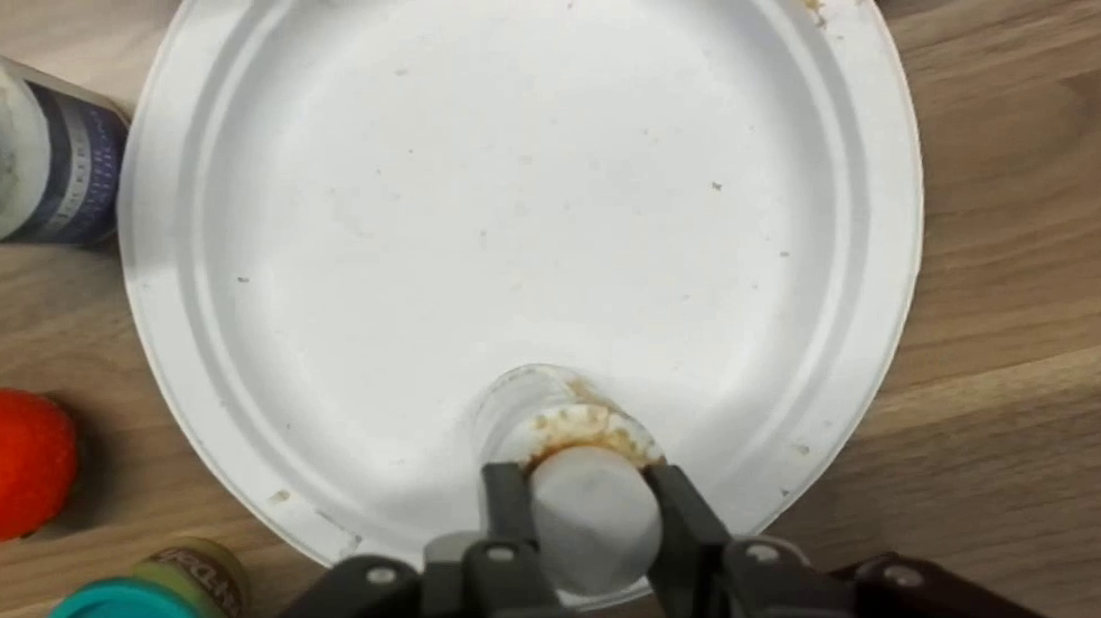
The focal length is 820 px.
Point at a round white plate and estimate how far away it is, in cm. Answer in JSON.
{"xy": [460, 188], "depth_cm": 24.1}
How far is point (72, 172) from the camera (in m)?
0.203
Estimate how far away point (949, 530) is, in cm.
25.5
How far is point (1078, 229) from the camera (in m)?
0.234
